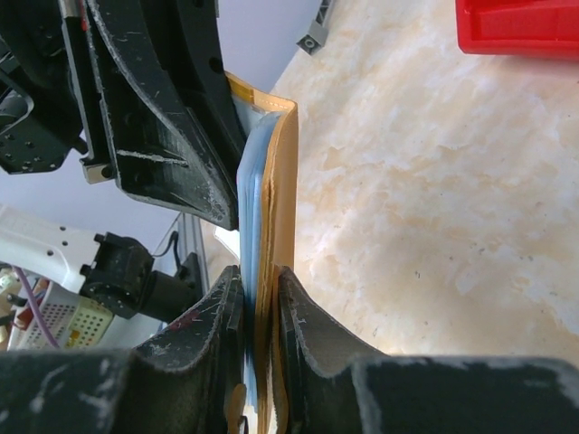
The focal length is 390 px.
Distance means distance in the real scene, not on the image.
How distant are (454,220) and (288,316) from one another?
199 millimetres

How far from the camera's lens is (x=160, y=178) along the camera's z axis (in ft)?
0.64

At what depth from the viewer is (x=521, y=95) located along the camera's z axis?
260mm

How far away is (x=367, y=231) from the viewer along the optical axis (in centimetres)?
32.4

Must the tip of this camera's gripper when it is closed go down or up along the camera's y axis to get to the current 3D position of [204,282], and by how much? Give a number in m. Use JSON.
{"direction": "down", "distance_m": 0.072}

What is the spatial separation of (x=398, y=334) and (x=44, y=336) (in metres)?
0.85

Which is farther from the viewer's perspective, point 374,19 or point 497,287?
point 374,19

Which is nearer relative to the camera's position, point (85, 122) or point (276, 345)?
point (276, 345)

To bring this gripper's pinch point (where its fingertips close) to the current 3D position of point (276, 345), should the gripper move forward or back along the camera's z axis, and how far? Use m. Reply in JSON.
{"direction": "back", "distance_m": 0.032}

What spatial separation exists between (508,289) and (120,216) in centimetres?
73.1

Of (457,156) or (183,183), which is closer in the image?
(183,183)

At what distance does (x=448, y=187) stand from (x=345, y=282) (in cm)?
10.7

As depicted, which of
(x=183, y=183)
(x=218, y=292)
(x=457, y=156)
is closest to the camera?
(x=218, y=292)

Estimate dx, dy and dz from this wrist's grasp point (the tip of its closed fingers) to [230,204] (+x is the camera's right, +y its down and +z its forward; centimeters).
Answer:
(-1.3, -2.6, 1.1)

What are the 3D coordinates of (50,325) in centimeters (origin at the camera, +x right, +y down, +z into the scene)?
(-52.6, 24.0, 82.8)

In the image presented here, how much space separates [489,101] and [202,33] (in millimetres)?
205

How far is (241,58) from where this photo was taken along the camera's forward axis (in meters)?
0.69

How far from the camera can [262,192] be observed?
107 mm

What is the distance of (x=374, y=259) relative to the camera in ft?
1.00

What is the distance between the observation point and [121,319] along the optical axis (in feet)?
2.73

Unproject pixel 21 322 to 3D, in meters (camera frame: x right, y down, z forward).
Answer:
(-0.581, 0.228, 0.812)

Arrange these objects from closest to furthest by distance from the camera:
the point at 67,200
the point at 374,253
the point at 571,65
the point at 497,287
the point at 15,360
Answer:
1. the point at 15,360
2. the point at 497,287
3. the point at 571,65
4. the point at 374,253
5. the point at 67,200

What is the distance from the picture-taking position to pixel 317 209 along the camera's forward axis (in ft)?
1.32

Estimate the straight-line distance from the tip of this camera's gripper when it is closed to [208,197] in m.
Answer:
0.04

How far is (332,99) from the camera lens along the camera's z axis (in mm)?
481

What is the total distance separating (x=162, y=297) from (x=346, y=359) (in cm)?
48.7

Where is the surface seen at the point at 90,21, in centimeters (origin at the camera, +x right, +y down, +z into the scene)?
(-8.8, -8.7, 16.8)
